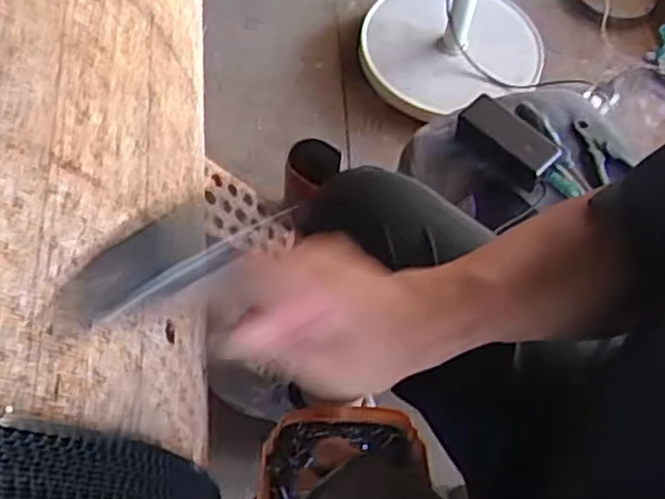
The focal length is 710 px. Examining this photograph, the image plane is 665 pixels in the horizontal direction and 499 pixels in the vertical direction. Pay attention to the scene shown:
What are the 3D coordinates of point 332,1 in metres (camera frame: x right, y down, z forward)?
(0.001, -0.470, 1.347)

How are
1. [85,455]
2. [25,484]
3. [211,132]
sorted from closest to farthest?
[25,484], [85,455], [211,132]

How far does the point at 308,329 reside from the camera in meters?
0.350

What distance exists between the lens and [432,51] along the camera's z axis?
1.255 metres

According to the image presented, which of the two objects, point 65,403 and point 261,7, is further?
point 261,7

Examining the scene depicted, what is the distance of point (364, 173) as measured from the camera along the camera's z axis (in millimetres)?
603

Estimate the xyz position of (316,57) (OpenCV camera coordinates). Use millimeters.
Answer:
(-29, -356, 1315)

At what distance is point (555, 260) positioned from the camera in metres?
0.442

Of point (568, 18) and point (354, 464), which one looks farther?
point (568, 18)

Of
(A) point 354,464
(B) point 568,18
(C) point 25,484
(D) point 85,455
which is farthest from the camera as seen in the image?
(B) point 568,18

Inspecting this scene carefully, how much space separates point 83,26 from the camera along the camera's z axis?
49.2cm

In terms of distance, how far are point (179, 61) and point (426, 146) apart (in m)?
0.387

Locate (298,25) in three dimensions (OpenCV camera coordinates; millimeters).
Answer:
(-64, -420, 1330)

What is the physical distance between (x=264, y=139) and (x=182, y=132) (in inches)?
26.12

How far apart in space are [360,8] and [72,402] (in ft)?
3.646

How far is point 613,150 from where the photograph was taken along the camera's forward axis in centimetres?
91.3

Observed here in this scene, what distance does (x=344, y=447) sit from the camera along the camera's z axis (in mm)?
440

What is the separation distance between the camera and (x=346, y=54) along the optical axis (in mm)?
1309

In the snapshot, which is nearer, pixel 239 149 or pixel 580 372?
pixel 580 372

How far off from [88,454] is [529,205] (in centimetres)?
63.3

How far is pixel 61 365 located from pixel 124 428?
5.4 centimetres

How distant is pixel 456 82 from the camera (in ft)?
4.000

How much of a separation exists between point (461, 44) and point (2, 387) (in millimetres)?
1059
